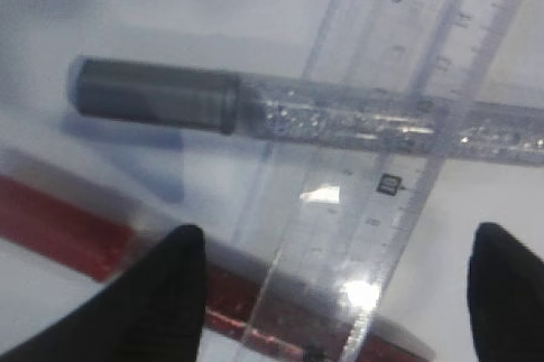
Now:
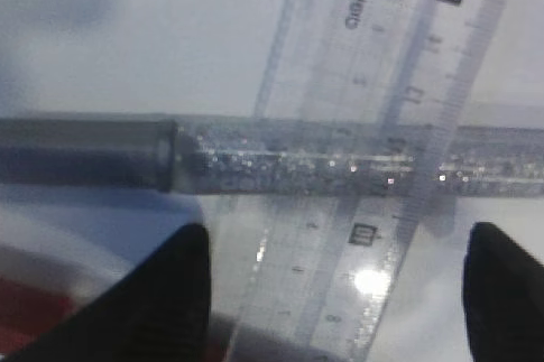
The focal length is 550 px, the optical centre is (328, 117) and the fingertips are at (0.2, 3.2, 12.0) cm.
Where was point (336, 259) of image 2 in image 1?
[363, 204]
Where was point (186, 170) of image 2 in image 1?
[247, 117]
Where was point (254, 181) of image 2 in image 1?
[301, 129]
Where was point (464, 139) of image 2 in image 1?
[482, 109]
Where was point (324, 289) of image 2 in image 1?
[351, 231]
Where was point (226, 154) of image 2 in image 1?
[280, 105]
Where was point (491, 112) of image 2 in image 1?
[506, 91]
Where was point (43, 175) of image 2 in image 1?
[128, 110]
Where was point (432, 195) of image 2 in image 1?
[450, 155]
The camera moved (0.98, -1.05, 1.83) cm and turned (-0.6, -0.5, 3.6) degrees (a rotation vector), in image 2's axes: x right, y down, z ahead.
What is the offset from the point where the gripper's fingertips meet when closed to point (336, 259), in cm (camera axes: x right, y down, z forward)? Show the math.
In image 1: (363, 204)
Lens distortion: small
With the camera's turn undone = (363, 204) rotated by (0.6, 0.5, -3.6) degrees = (373, 196)
Parallax in y = 196 − 259 = -63 px
Pixels from centre = 196 − 117 = 79 px
Depth = (focal length × move down − pixels from centre × move ahead) ÷ parallax = (550 × (-1.05) − 79 × 1.83) ÷ (-63) = (-577.5 − 144.57) ÷ (-63) = -722.07 ÷ (-63) = 11.5 cm
Right of the camera = (x − centre x) × depth ÷ focal length = (336 − 328) × 11.5 ÷ 550 = 0.2 cm
Down from the camera = (y − centre y) × depth ÷ focal length = (259 − 117) × 11.5 ÷ 550 = 3.0 cm
From the fingertips = (right, down, depth) − fingertips = (0.2, 3.0, 11.5) − (0.2, 3.2, 12.0) = (0.0, -0.2, -0.5) cm
Would closing now pinch that exact spot? yes
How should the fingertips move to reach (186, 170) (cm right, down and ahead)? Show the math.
In image 1: (247, 117)
Lens distortion: small
With the camera's turn undone = (247, 117) rotated by (0.6, 0.5, -3.6) degrees = (252, 116)
Parallax in x = 252 − 186 = 66 px
Pixels from centre = 252 − 328 = -76 px
Depth = (focal length × move right − pixels from centre × move ahead) ÷ parallax = (550 × 0.98 − (-76) × 1.83) ÷ 66 = (539 − (-139.08)) ÷ 66 = 678.08 ÷ 66 = 10.3 cm
Right of the camera = (x − centre x) × depth ÷ focal length = (186 − 328) × 10.3 ÷ 550 = -2.7 cm
Down from the camera = (y − centre y) × depth ÷ focal length = (170 − 117) × 10.3 ÷ 550 = 1.0 cm
From the fingertips = (right, down, depth) − fingertips = (-2.7, 1.0, 10.3) − (0.2, 3.2, 12.0) = (-2.9, -2.2, -1.7) cm
Would closing now pinch that exact spot? no
